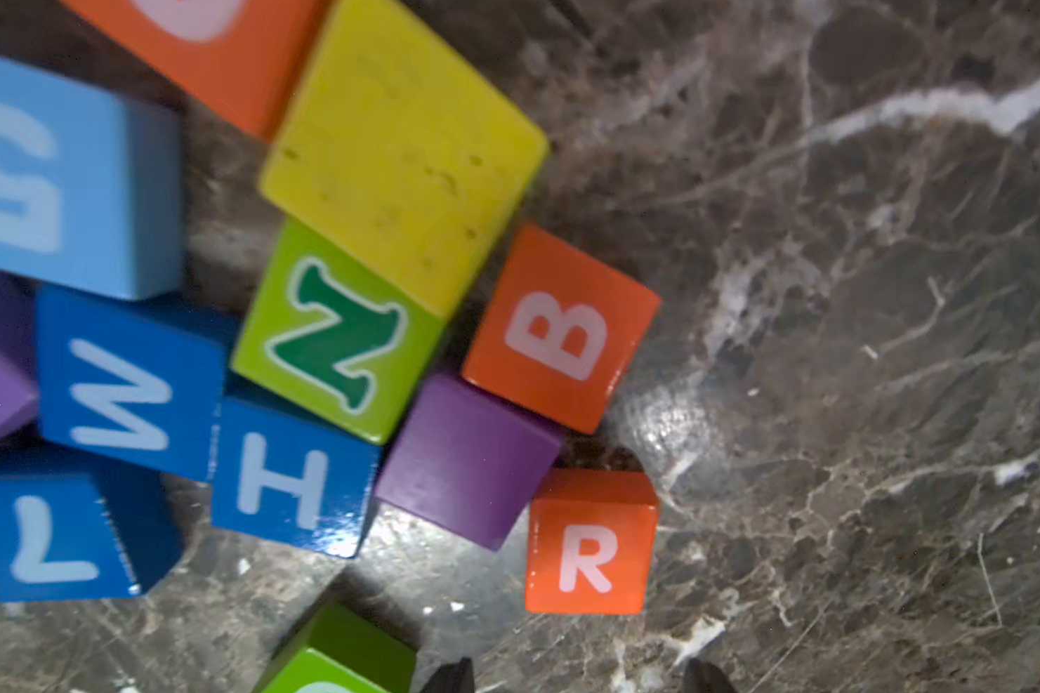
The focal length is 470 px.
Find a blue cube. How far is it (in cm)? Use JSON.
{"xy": [134, 362], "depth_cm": 8.7}
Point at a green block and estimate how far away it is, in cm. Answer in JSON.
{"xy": [331, 690], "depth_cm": 11.9}
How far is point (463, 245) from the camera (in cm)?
7.2
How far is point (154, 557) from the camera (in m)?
0.108
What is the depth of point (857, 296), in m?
0.110
